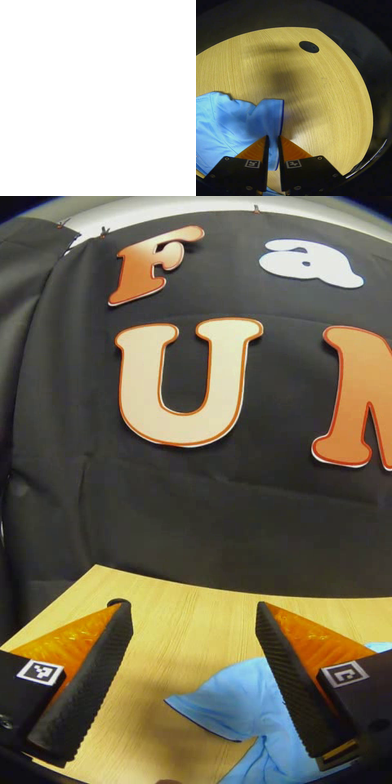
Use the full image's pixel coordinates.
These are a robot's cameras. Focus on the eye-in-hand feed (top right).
Which object, pixel (253, 161) or the sleeve hem @ (281, 120), has more distance to the camera?
The sleeve hem @ (281, 120).

How far away from the viewer does the table @ (315, 103) sit? Roughly is fine.
6 in.

What's the distance to pixel (212, 77) from the camera position? Roughly is fine.
5 in.

What's nearer the camera in this picture, pixel (335, 116) or pixel (284, 145)?
Pixel (284, 145).

Range to pixel (207, 74)? Roughly is fine.
5 in.

In this picture, how far from the camera is pixel (222, 138)? Roughly is fine.
4 in.

how far apart pixel (222, 138) and the sleeve hem @ (281, 120)
Roughly is fine.
4 in.

Guess how far pixel (232, 86) is from the lens. Roughly is fine.
5 in.

